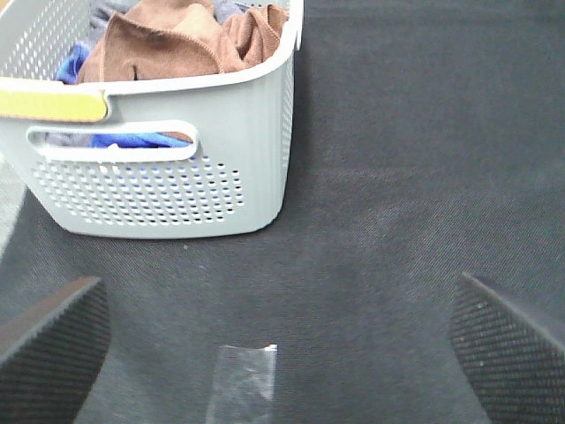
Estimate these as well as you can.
The arm's lateral step to align the jaws with the grey perforated basket located at (222, 158) is 0.042 meters to the left.
Seen from the wrist camera, the brown towel located at (181, 40) sits off the gripper axis vertically, at 0.059 meters up.
The approach-axis offset between the TCP and the grey perforated basket located at (222, 158) is 0.218 meters.
The side-to-side move that centers the gripper on the brown towel located at (181, 40) is 0.095 meters to the left.
